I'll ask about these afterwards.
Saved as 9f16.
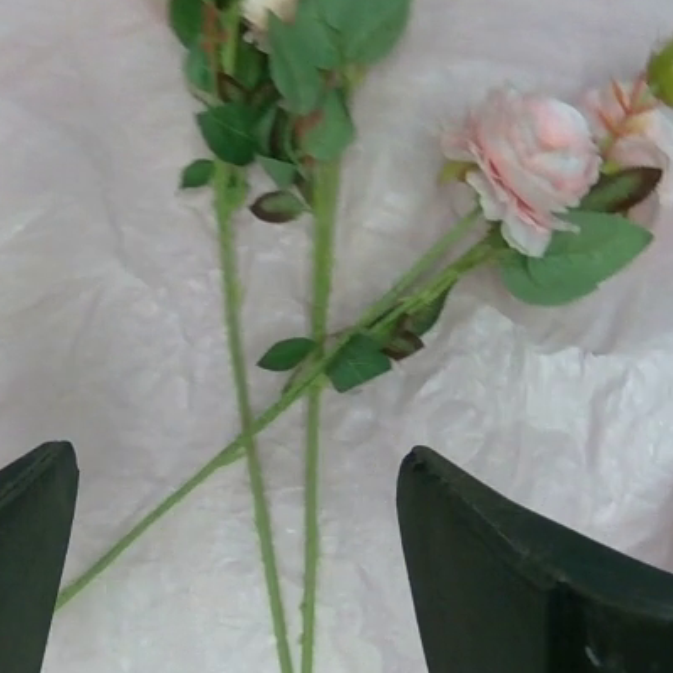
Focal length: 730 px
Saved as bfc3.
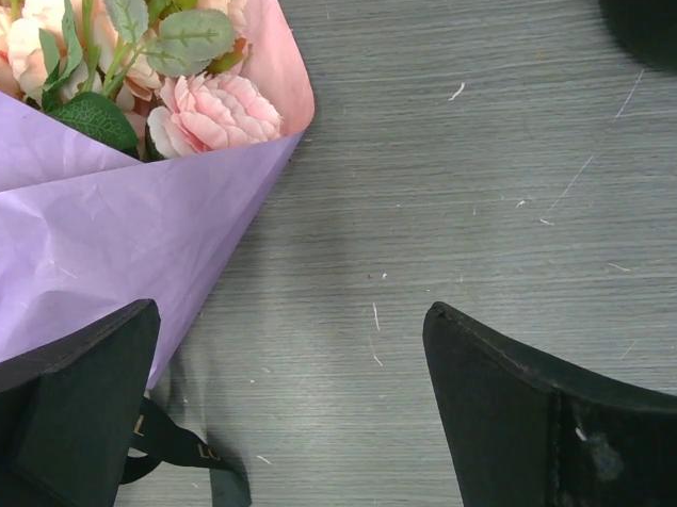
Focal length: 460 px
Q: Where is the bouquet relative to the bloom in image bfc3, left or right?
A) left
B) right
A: A) left
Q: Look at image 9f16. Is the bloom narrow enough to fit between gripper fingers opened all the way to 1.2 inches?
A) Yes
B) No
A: B) No
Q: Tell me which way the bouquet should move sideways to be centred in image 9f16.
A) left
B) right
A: A) left
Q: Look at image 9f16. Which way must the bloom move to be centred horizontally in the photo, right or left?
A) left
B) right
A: A) left
